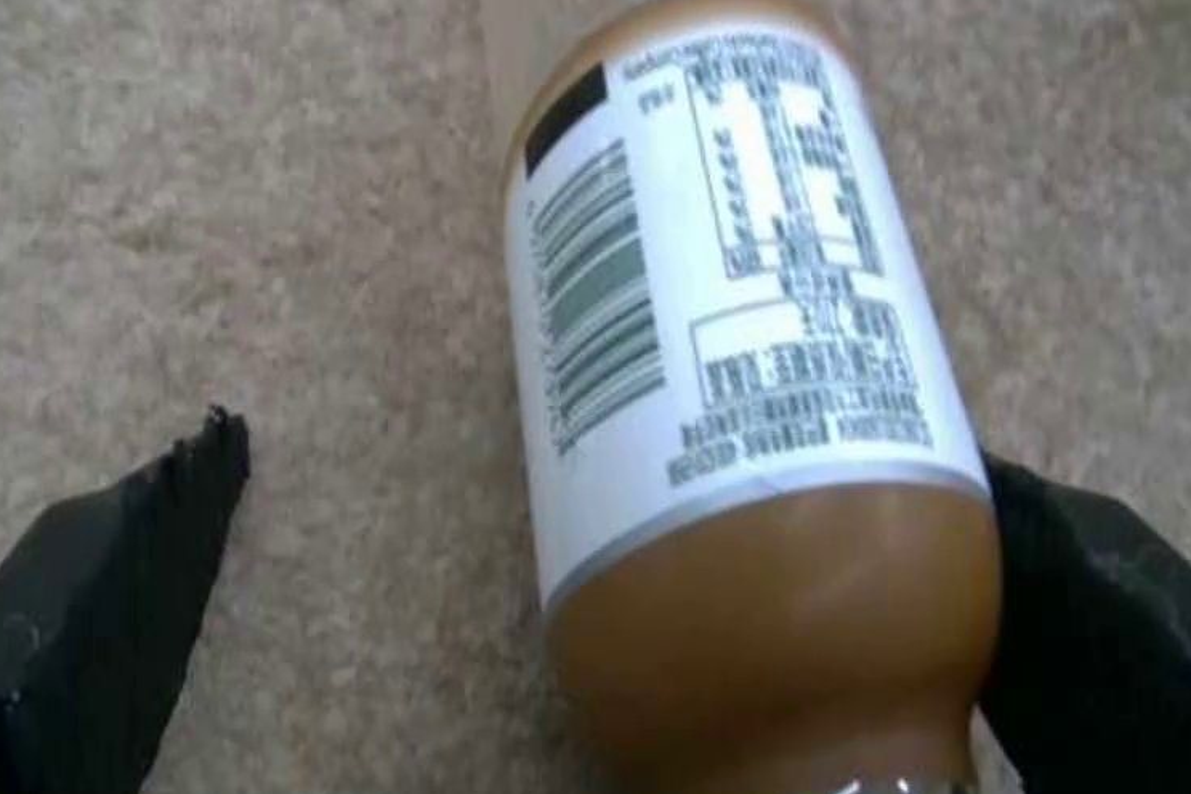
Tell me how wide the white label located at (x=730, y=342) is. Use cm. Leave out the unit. 5
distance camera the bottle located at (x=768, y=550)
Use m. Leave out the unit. 0.07
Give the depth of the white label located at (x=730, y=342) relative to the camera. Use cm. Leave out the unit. 8
